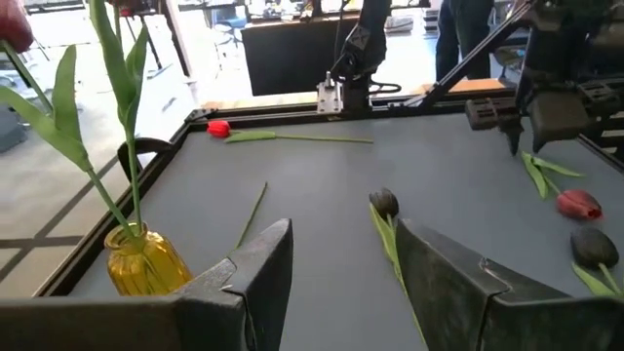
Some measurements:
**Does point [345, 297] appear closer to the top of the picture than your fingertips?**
No.

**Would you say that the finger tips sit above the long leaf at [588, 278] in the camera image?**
Yes.

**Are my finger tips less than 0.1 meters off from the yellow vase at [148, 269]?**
no

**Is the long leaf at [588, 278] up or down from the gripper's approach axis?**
Shift down.

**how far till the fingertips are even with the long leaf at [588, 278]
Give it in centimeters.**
16.6 centimeters ahead.

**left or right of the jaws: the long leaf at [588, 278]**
From what I can see, right.

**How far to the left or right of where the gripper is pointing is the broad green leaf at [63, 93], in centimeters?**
22.1 centimeters left or so.

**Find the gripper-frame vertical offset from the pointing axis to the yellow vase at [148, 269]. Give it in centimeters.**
Go 11.6 centimeters down.

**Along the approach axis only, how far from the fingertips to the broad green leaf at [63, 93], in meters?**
Roughly 0.172 meters ahead of the tips.

